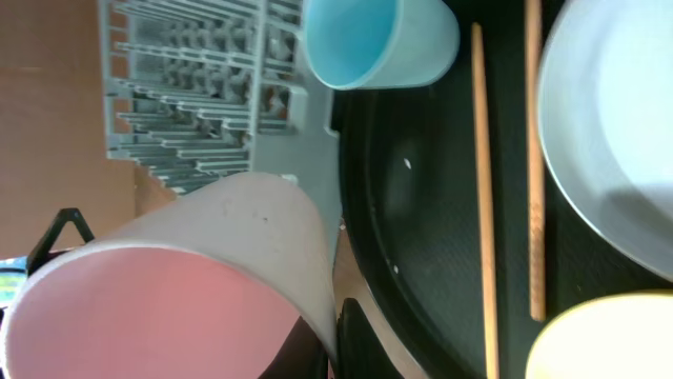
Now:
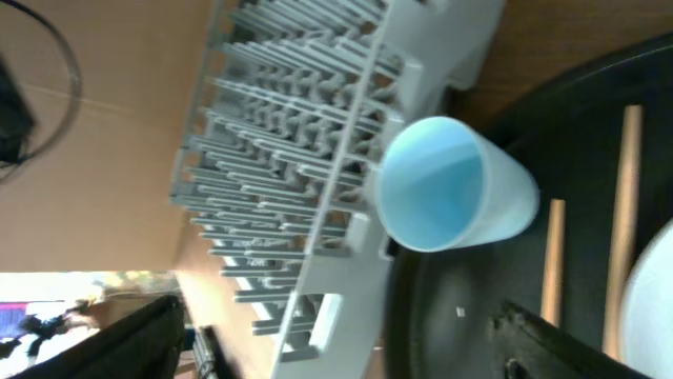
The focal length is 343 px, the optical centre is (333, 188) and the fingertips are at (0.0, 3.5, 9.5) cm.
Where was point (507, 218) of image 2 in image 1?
[428, 51]
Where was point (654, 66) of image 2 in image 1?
out of view
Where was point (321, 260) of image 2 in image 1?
[266, 139]
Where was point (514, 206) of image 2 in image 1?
[433, 36]
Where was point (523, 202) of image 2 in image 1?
[441, 32]
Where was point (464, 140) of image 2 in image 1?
out of view
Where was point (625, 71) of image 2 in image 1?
out of view
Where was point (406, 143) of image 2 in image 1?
out of view
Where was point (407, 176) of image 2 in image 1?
[328, 15]
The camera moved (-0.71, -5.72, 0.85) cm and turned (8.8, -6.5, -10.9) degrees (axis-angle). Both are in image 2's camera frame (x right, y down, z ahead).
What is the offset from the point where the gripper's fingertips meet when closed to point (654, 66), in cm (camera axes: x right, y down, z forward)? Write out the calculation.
Same point in image 1: out of view, so can't triangulate
Depth: about 17.8 cm
Right of the camera: about 16.9 cm
Down from the camera: about -6.4 cm
Offset = (right, down, depth) - fingertips = (16.9, -6.4, 17.8) - (0.0, 3.5, 9.5) = (16.9, -9.9, 8.3) cm
Between the fingers? no
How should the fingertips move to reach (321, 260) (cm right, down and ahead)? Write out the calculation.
Same point in image 1: (266, 139)
Lens distortion: small
Without the rotation = (266, 139) rotated by (-8.8, 6.5, 10.9) degrees = (311, 184)
Shift in y = 184 - 260 = -76 px
Pixels from centre = 184 - 188 = -4 px
Depth = (focal length * move down - pixels from centre * move ahead) / shift = (343 * (-5.72) - (-4) * 0.85) / (-76) = (-1961.96 - (-3.4)) / (-76) = -1958.56 / (-76) = 25.8 cm
Right of the camera = (x - centre x) * depth / focal length = (321 - 333) * 25.8 / 343 = -0.9 cm
Down from the camera = (y - centre y) * depth / focal length = (260 - 188) * 25.8 / 343 = 5.4 cm
Offset = (right, down, depth) - fingertips = (-0.9, 5.4, 25.8) - (0.0, 3.5, 9.5) = (-0.9, 1.9, 16.3) cm
Between the fingers? no
